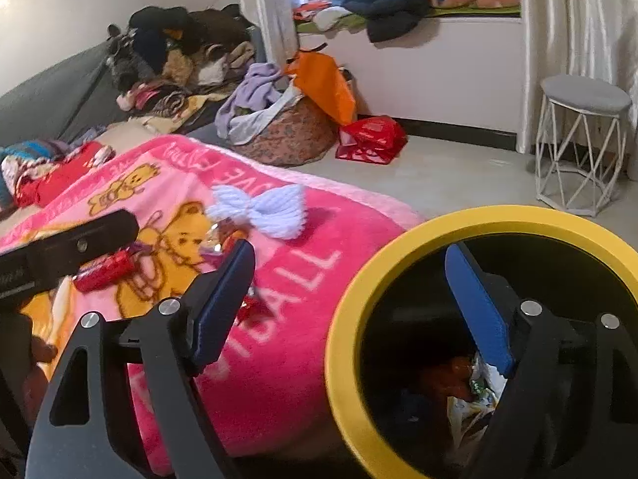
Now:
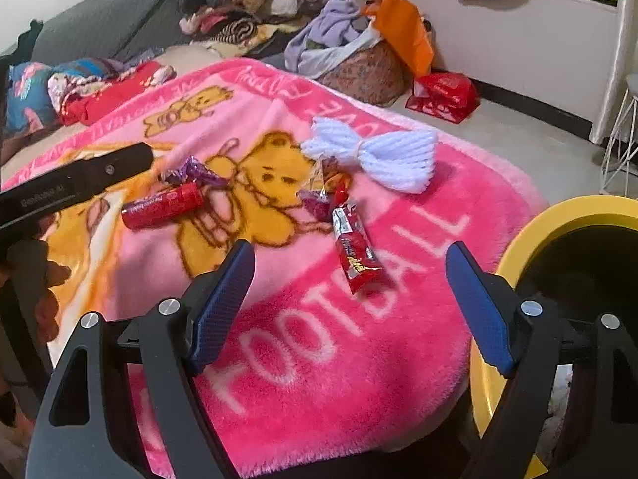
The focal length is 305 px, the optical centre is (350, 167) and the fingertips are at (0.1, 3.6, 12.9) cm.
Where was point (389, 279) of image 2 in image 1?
[269, 311]
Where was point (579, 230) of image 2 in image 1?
[449, 246]
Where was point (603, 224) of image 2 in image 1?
[479, 235]
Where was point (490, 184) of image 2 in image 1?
[362, 220]
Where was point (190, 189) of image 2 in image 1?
[122, 256]
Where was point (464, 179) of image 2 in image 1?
[339, 220]
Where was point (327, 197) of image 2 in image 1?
[220, 251]
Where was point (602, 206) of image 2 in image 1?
[475, 218]
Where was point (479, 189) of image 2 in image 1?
[352, 227]
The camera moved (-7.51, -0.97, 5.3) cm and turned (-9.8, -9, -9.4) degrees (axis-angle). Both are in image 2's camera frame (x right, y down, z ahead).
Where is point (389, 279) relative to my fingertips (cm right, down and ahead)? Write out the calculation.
Match in image 1: (269, 311)
Lens distortion: too large to triangulate
Depth ~ 21.0 cm
Right of the camera ~ 2.9 cm
Down from the camera ~ 8.1 cm
Offset = (right, down, depth) - fingertips = (2.9, 8.1, 21.0) - (0.1, 3.6, 12.9) = (2.8, 4.5, 8.1) cm
If I closed now, would that point be between the fingertips? no
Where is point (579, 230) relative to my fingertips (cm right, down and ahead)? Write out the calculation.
Match in image 1: (449, 246)
Lens distortion: too large to triangulate
Depth ~ 20.3 cm
Right of the camera ~ 19.8 cm
Down from the camera ~ 5.5 cm
Offset = (right, down, depth) - fingertips = (19.8, 5.5, 20.3) - (0.1, 3.6, 12.9) = (19.7, 1.9, 7.4) cm
If I closed now, would that point be between the fingertips? no
